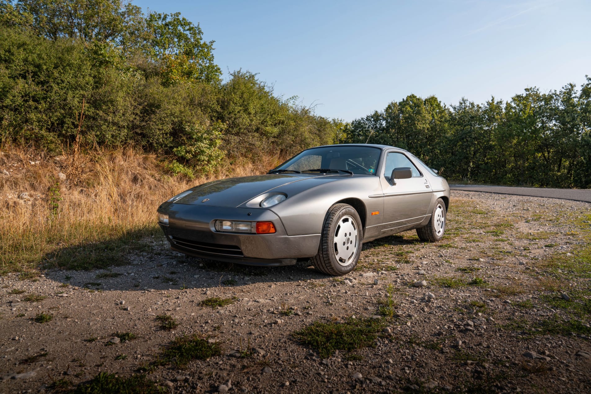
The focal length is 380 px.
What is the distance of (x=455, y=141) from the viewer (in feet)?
91.6

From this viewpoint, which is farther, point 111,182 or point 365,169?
point 111,182

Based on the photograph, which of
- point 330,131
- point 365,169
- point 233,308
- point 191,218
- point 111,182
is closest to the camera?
point 233,308

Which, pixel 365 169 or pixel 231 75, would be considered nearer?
pixel 365 169

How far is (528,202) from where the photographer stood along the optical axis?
11.1m

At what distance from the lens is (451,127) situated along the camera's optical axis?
1172 inches

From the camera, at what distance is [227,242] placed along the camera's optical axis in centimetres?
345

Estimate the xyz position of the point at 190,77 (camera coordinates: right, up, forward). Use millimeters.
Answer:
(-5376, 6124, 19469)

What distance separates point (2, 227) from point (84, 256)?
68.5 inches

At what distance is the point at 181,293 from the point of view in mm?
3361

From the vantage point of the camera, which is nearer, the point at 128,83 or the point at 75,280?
the point at 75,280

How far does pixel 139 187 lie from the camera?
998 cm

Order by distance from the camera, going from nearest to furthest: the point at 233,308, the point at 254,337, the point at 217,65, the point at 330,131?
the point at 254,337 → the point at 233,308 → the point at 330,131 → the point at 217,65

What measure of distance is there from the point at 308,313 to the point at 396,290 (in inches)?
39.8

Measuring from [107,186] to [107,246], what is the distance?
3662 millimetres

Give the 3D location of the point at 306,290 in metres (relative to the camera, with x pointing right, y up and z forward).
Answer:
(0.10, -0.85, 3.48)

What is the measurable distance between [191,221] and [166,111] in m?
8.61

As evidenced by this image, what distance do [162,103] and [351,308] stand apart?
32.9ft

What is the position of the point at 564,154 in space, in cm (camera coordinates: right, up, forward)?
(1743, 276, 2464)

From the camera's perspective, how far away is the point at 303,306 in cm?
305

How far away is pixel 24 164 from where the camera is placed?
866cm

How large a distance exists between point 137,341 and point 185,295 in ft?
3.11

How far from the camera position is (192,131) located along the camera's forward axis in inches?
469
